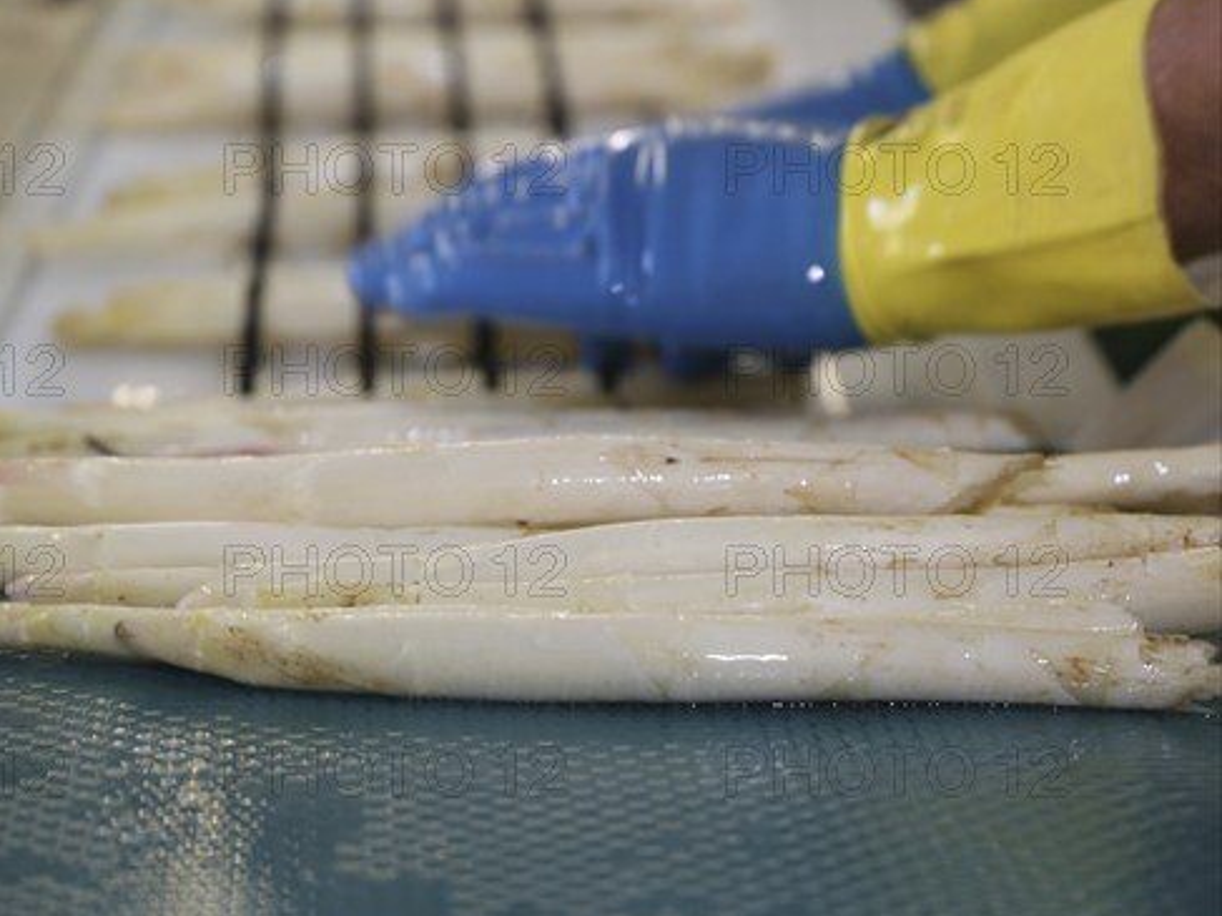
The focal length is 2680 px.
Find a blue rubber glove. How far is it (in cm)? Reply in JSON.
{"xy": [641, 239], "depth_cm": 83.0}
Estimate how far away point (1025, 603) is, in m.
0.708
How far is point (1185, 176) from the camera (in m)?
0.753
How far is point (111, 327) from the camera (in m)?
0.947
